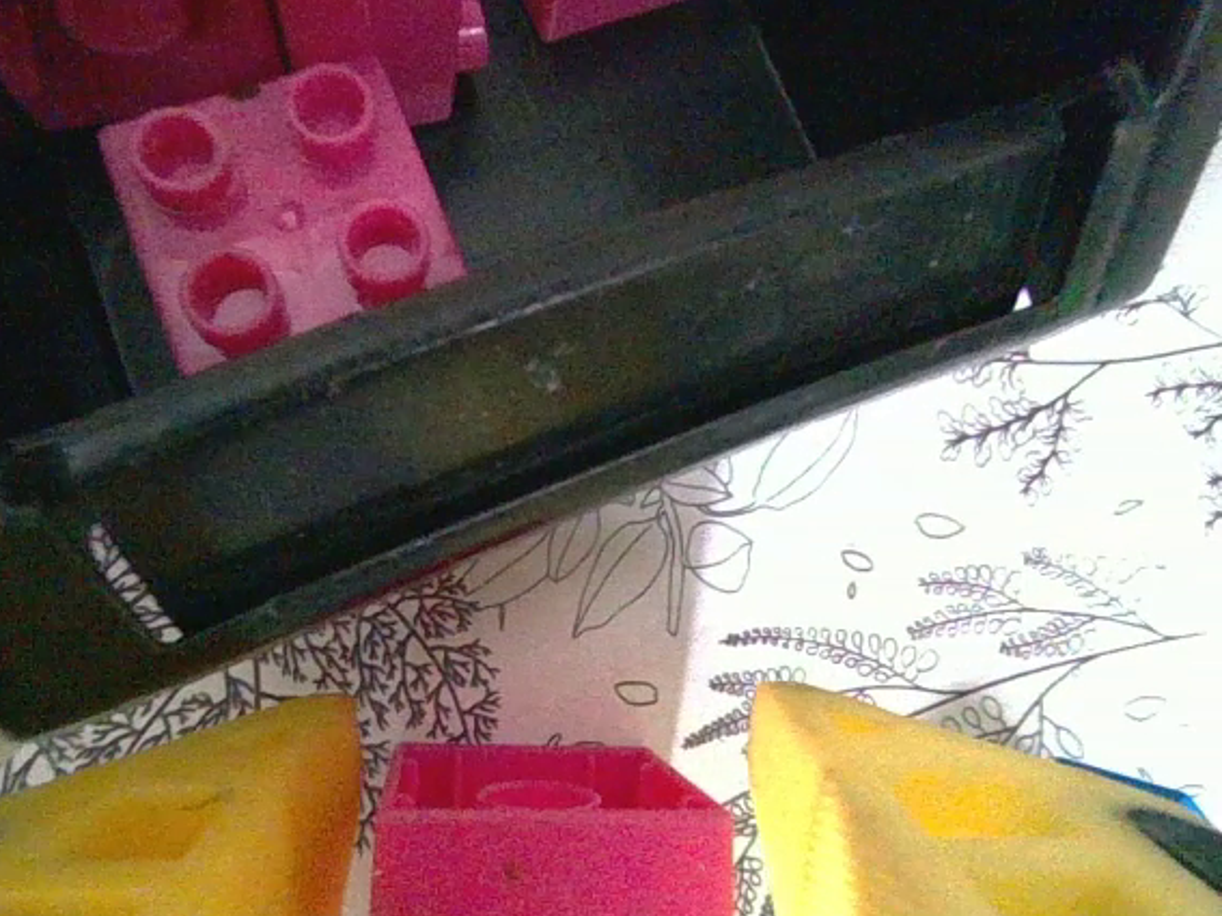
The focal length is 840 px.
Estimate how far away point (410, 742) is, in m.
0.099
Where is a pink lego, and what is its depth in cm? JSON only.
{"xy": [501, 841], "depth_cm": 7.1}
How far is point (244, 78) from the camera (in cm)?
10.1
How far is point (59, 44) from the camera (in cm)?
9.0
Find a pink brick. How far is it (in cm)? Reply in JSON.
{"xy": [108, 14], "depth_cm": 8.7}
